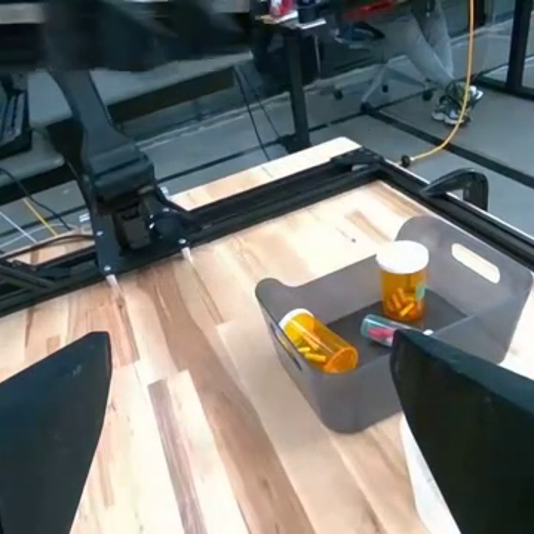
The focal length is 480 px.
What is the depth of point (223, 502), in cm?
36.9
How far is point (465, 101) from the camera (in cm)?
268.7
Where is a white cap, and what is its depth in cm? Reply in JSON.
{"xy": [404, 254], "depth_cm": 45.1}
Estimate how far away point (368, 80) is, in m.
3.649
